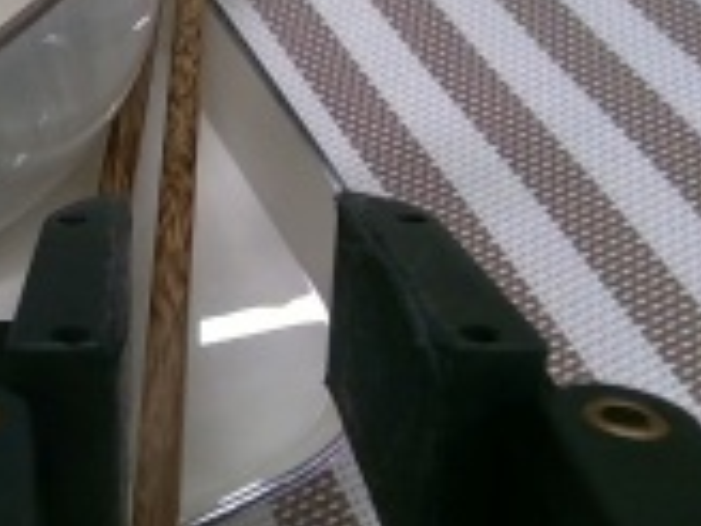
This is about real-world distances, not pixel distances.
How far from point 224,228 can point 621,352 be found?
0.225 feet

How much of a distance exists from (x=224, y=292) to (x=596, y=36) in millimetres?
94

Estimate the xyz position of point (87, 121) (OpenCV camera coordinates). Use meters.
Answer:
(-0.037, -0.020, 0.127)

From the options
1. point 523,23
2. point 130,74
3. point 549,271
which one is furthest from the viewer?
point 523,23

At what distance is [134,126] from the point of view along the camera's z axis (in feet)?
0.489

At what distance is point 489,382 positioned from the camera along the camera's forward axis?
0.079m

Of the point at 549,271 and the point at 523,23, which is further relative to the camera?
the point at 523,23

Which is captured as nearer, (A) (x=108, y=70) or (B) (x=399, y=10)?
(A) (x=108, y=70)

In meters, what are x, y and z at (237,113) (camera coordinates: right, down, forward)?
(-0.021, -0.028, 0.173)

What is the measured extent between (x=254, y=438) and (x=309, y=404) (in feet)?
0.035

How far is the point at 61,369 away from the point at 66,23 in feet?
0.173

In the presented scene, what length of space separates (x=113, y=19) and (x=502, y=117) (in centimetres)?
9.1

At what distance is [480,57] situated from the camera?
195 mm

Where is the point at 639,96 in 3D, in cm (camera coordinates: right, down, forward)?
(5.3, -3.2, 19.2)

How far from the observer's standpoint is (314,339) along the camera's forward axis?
0.521ft

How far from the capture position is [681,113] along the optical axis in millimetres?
191

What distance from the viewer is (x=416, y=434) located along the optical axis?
0.270 ft

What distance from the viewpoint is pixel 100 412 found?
7.3 centimetres

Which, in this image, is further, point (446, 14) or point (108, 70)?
point (446, 14)

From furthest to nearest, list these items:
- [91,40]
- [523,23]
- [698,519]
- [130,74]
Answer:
[523,23]
[130,74]
[91,40]
[698,519]

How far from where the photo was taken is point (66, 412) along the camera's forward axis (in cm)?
7.2

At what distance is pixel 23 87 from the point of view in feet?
0.349

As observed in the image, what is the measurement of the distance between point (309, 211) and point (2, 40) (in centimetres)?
7.2
